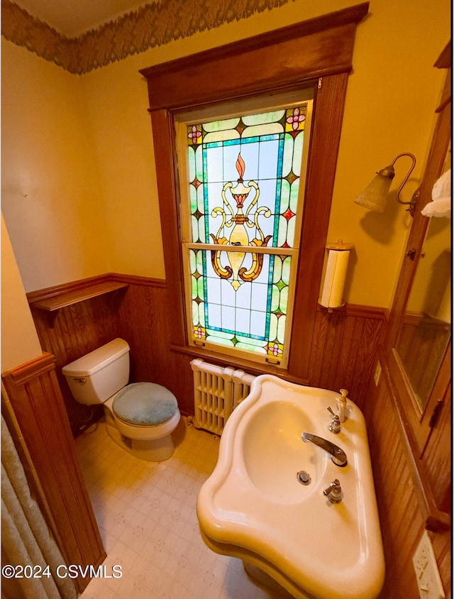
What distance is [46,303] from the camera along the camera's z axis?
1350 mm

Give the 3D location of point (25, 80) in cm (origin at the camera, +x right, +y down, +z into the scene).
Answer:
(-103, -112, 117)

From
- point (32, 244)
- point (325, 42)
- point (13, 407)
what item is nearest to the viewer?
point (13, 407)

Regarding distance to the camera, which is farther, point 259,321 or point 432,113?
point 259,321

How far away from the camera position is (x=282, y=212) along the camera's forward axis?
1190 mm

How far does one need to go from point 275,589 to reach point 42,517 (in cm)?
106

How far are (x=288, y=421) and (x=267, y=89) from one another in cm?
147

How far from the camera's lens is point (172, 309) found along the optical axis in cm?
157

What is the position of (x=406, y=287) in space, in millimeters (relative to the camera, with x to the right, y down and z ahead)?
(674, -44, 863)

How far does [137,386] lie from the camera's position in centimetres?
167

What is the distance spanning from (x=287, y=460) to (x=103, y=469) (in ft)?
4.38

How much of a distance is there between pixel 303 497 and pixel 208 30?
191cm

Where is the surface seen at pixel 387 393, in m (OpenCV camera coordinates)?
(0.62, 0.36, 0.89)

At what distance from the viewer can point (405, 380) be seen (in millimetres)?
754

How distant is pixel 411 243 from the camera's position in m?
0.87

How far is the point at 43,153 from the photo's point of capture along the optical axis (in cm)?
129

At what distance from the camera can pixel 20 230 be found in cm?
124

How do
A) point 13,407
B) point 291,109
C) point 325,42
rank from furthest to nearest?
point 291,109 > point 325,42 > point 13,407

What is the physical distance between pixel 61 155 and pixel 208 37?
1.01m

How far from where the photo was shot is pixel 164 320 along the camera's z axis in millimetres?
1655

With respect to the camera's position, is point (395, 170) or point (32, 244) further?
point (32, 244)

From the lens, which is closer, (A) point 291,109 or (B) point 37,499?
(B) point 37,499

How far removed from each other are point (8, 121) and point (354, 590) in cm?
214
